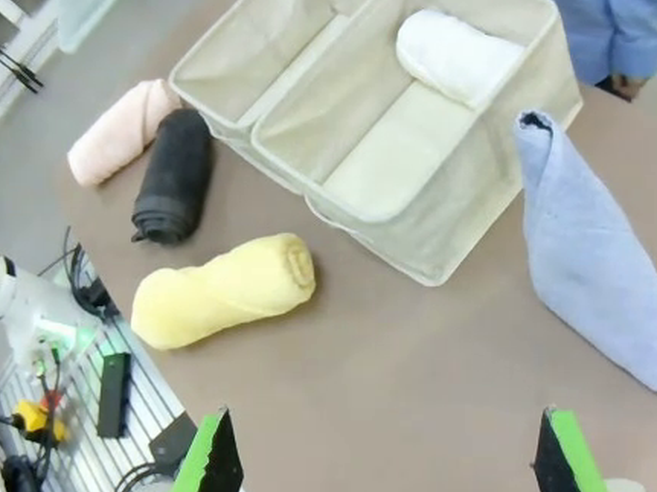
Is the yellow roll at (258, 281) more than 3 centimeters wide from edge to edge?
Yes
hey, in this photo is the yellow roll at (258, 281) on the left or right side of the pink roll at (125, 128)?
Right
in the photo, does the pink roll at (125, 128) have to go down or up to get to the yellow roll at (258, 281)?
Down
